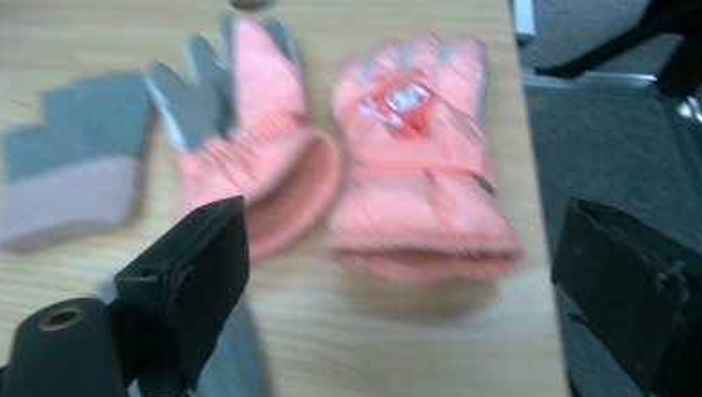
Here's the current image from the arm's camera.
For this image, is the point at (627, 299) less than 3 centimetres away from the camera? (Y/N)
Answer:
N
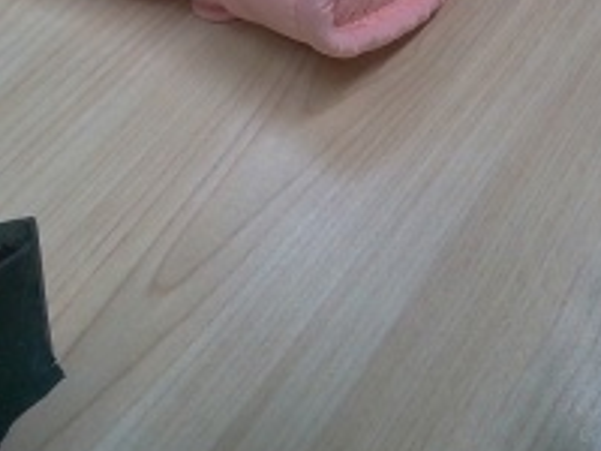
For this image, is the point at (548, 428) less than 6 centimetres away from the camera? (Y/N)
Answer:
N
